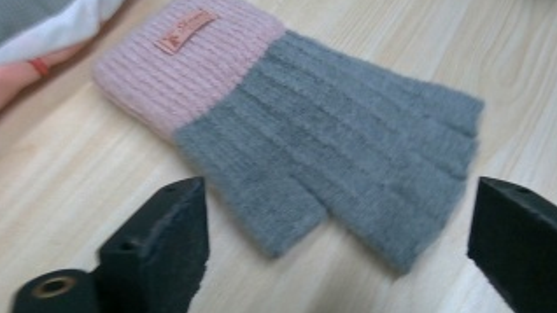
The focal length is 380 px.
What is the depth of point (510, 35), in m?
0.217
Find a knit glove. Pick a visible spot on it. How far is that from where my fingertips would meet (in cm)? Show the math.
Where the fingertips would meet: at (339, 202), depth ≈ 11.4 cm
Knit glove: at (317, 137), depth ≈ 16.5 cm
Ahead = object depth - fingertip depth = 16.5 - 11.4 = 5.1 cm
Right of the fingertips ≈ -0.5 cm
Down from the fingertips ≈ -2.5 cm
Total distance = √(ahead² + right² + down²) = √(5.1² + (-0.5)² + (-2.5)²) = 5.7 cm
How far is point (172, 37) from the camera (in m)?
0.180
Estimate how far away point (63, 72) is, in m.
0.175
